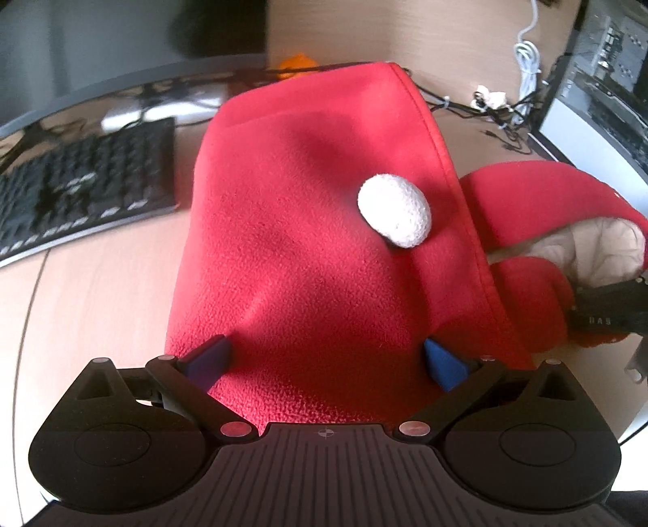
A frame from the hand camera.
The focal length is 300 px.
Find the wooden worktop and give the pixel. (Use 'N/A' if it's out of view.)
(101, 292)
